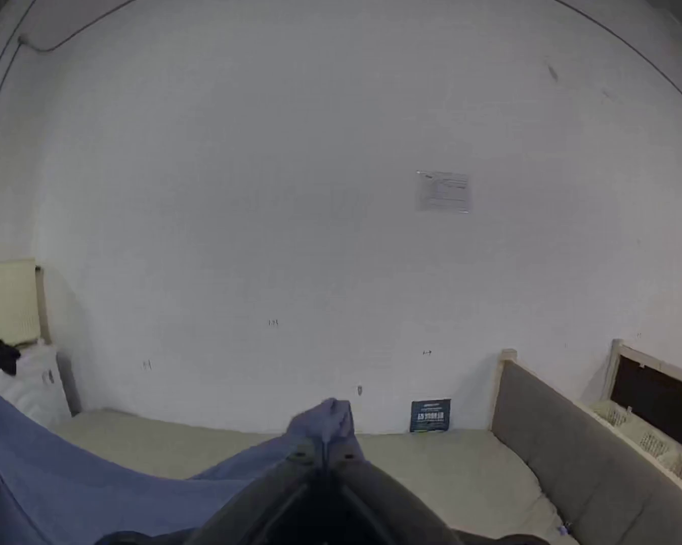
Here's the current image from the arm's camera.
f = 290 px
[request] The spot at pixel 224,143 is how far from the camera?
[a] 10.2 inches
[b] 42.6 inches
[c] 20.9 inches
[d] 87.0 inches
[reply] [b] 42.6 inches
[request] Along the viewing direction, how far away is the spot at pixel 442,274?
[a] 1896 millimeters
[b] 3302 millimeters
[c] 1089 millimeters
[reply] [c] 1089 millimeters
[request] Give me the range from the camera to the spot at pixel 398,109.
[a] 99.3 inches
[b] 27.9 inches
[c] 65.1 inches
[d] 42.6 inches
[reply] [d] 42.6 inches
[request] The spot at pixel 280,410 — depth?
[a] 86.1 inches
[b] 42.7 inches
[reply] [b] 42.7 inches
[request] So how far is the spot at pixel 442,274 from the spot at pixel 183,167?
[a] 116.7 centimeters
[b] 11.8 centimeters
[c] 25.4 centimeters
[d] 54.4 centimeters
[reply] [a] 116.7 centimeters
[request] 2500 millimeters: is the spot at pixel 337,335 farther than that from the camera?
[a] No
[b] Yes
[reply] [a] No
